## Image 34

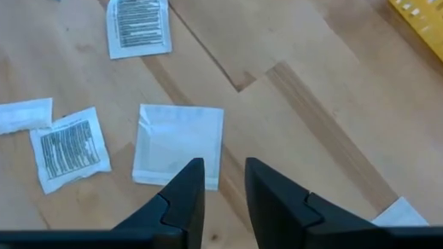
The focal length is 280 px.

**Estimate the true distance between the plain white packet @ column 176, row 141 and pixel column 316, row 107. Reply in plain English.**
The segment joining the plain white packet @ column 176, row 141 and pixel column 316, row 107 has a length of 107 mm.

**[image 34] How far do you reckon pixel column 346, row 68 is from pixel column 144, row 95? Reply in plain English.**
The direct distance between pixel column 346, row 68 and pixel column 144, row 95 works out to 154 mm.

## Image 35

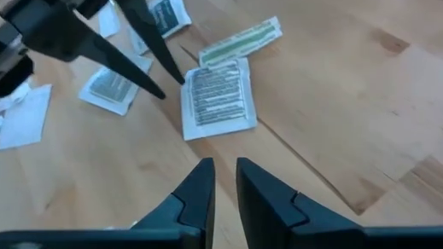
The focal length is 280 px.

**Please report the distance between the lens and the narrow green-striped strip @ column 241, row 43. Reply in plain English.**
The distance between the lens and the narrow green-striped strip @ column 241, row 43 is 198 mm.

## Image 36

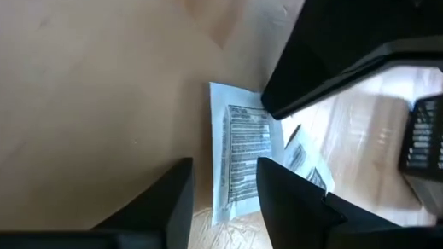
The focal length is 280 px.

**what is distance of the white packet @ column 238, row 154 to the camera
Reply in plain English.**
The z-distance from the camera to the white packet @ column 238, row 154 is 123 mm.

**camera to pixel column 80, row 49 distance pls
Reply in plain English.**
The distance between the lens and pixel column 80, row 49 is 78 mm.

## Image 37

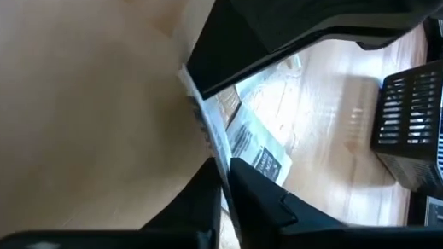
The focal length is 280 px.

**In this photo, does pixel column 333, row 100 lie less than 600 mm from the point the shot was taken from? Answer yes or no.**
Yes

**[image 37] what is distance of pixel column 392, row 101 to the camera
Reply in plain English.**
Judging by eye, pixel column 392, row 101 is 288 mm from the camera.

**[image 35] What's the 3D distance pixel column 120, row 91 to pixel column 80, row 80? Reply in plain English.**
Measured point to point, pixel column 120, row 91 and pixel column 80, row 80 are 57 mm apart.

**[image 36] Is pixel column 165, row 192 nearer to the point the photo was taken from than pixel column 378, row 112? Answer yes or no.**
Yes

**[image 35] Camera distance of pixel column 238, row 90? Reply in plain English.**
Pixel column 238, row 90 is at a depth of 184 mm.

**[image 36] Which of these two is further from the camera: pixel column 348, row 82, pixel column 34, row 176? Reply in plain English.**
For pixel column 348, row 82 versus pixel column 34, row 176, the deeper object is pixel column 348, row 82.

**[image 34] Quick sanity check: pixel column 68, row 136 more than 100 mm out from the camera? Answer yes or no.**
Yes

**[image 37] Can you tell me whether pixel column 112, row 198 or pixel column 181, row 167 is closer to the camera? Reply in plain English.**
Looking at pixel column 112, row 198 and pixel column 181, row 167, what sits nearer the lens is pixel column 112, row 198.

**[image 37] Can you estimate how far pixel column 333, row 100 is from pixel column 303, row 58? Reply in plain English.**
distance from pixel column 303, row 58 to pixel column 333, row 100 is roughly 54 mm

